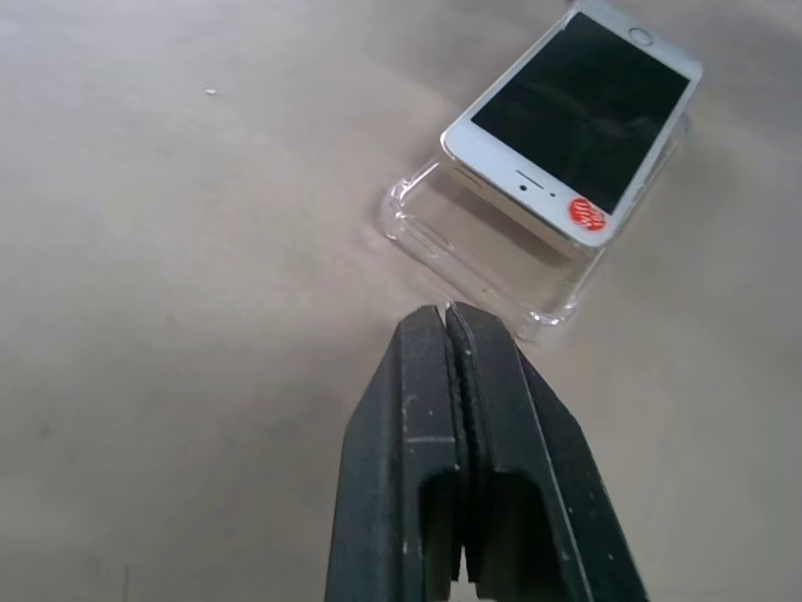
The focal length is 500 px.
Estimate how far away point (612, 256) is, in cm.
14.6
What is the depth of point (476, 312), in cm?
8.4
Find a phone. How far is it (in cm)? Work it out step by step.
Pixel: (570, 119)
Endpoints: (504, 73), (650, 170)
Apparent size = sqrt((650 - 504)**2 + (170 - 73)**2) = 175 px
Real size ~ 5.4 cm
Distance from the camera = focal length * real size / apparent size = 500 * 5.4 / 175 = 15.4 cm
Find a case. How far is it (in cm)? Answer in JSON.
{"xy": [483, 251], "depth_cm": 13.5}
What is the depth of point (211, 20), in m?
0.152
